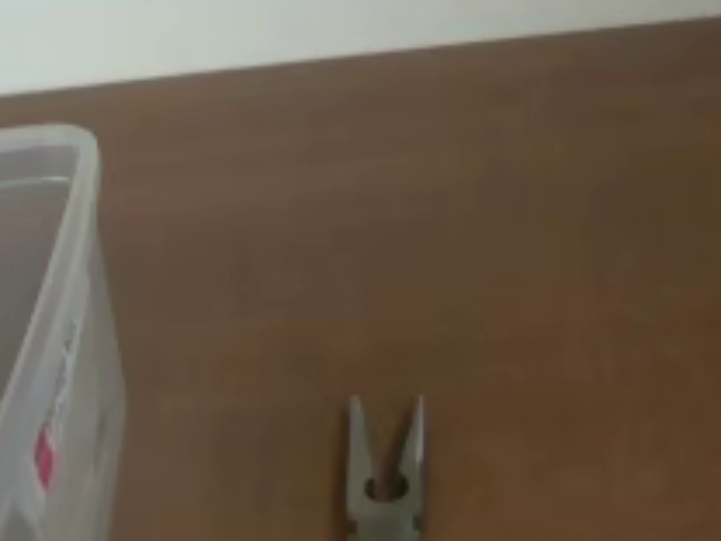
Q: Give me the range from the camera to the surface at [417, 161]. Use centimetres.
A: approximately 50.8 cm
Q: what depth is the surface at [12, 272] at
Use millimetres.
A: approximately 359 mm
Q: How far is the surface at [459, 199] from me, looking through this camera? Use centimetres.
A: approximately 47.9 cm
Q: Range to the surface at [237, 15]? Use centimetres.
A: approximately 60.0 cm
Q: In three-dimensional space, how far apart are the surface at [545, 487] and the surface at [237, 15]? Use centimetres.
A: approximately 35.1 cm
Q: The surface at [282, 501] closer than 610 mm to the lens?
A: yes
